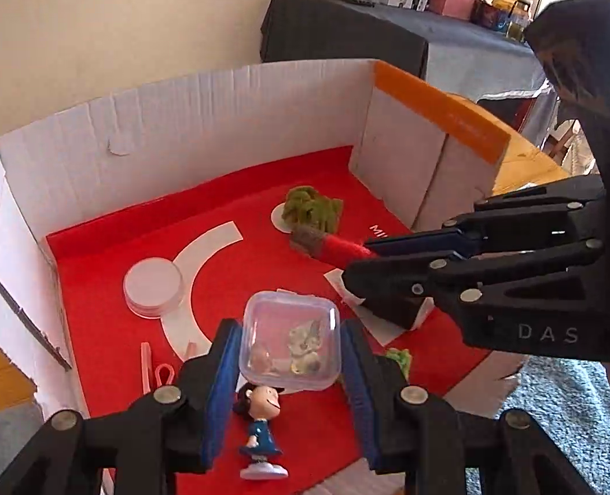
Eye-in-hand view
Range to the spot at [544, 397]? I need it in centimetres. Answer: about 19.0 cm
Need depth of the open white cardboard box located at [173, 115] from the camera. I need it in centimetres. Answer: about 20.1 cm
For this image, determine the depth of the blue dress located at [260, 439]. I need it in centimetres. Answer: about 14.2 cm
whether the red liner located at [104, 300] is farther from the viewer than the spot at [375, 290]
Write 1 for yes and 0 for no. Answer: 1
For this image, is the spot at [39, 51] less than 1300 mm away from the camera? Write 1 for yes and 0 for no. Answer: 1
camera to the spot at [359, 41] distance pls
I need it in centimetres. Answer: about 80.8 cm
